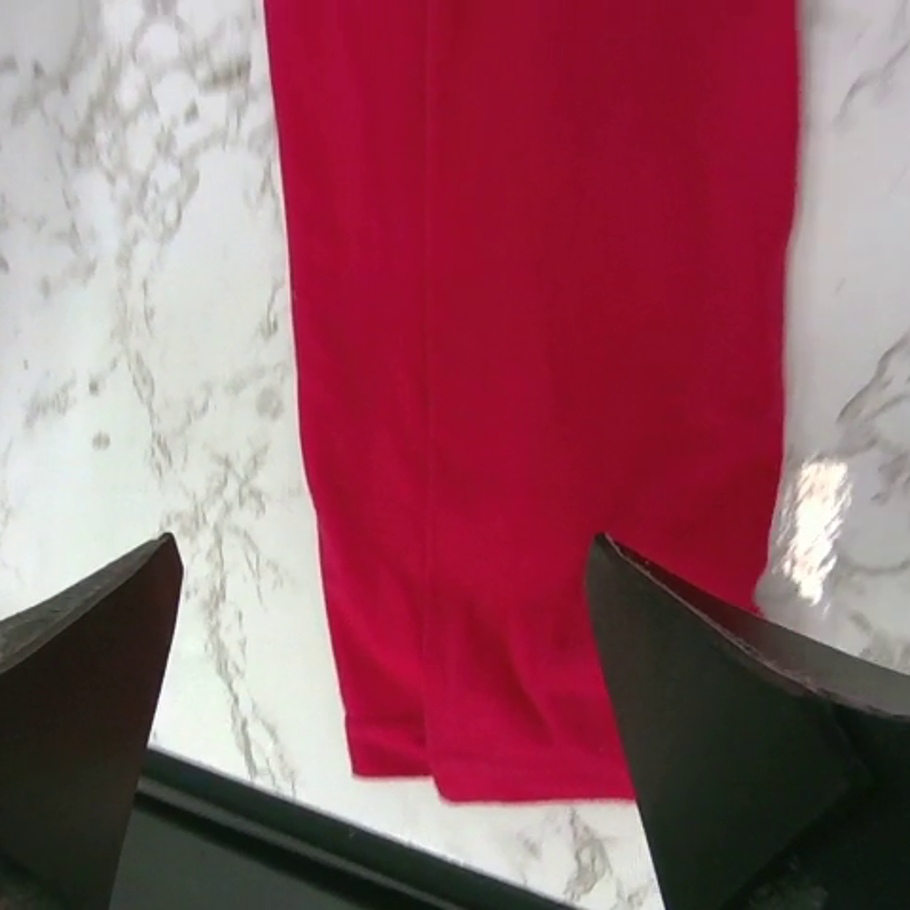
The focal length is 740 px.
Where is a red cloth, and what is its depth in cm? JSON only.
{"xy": [541, 194], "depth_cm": 24.7}
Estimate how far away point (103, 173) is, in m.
0.329
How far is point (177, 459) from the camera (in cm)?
32.6
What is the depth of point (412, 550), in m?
0.281
